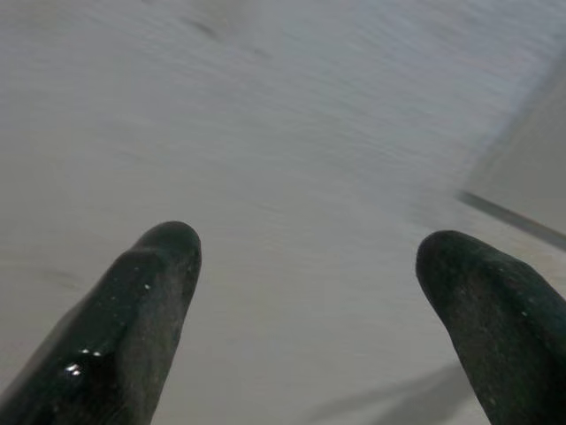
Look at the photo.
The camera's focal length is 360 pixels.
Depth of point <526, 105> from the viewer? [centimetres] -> Roughly 18.1 centimeters
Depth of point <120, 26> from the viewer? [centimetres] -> Roughly 17.7 centimeters
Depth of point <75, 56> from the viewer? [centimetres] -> Roughly 18.5 centimeters
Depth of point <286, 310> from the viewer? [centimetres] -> Roughly 25.3 centimeters
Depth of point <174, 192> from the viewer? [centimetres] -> Roughly 21.7 centimeters
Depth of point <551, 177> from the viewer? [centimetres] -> Roughly 19.5 centimeters
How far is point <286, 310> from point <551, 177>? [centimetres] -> Roughly 17.8 centimeters
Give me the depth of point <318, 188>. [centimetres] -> Roughly 21.1 centimeters
